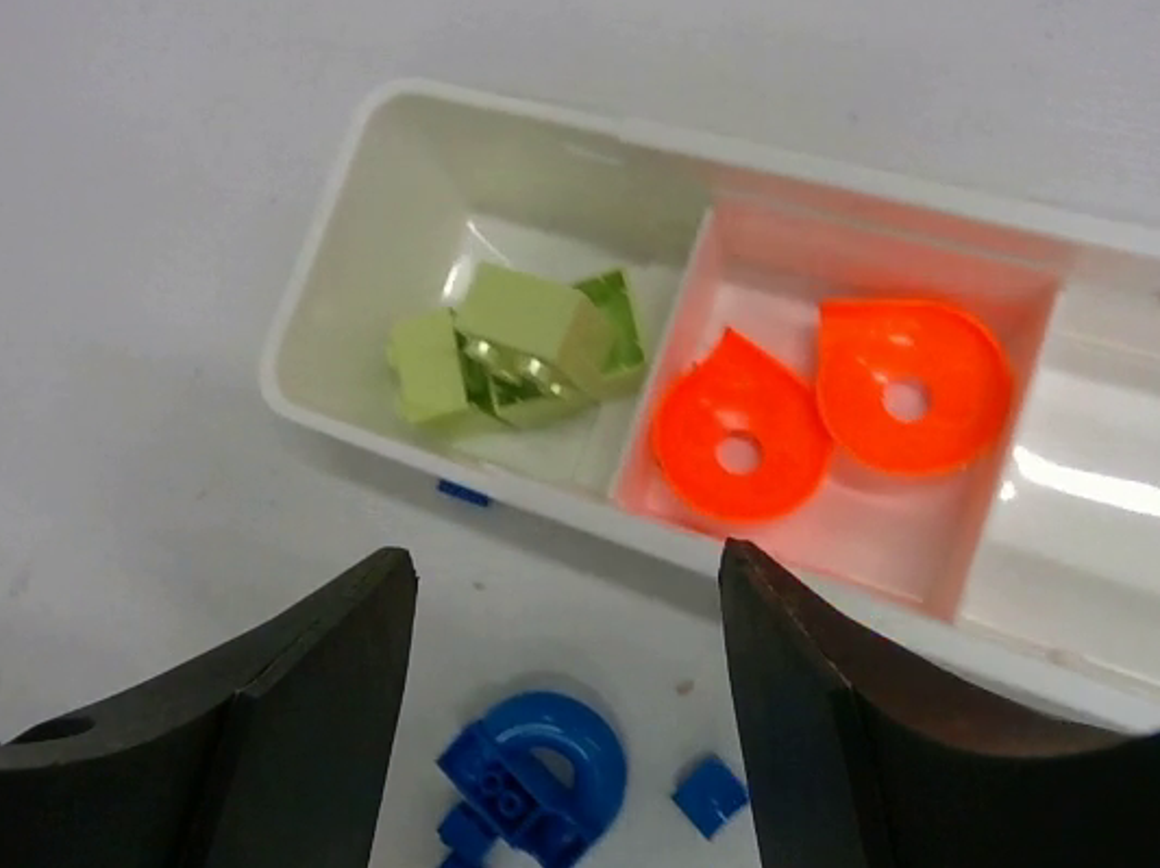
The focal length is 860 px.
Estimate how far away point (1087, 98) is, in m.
0.242
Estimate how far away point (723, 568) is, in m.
0.150
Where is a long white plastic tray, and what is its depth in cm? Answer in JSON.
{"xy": [1097, 571], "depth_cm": 22.2}
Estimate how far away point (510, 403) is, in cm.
24.8
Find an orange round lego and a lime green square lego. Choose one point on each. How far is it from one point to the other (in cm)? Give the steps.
Orange round lego: pixel (912, 392), depth: about 22.3 cm
Lime green square lego: pixel (536, 316), depth: about 21.5 cm
Gap in the image plane: about 9.9 cm
Depth gap = 22.3 - 21.5 = 0.8 cm
Straight-line distance = sqrt(gap in the image plane^2 + depth gap^2) = sqrt(9.9^2 + 0.8^2) = 9.9 cm
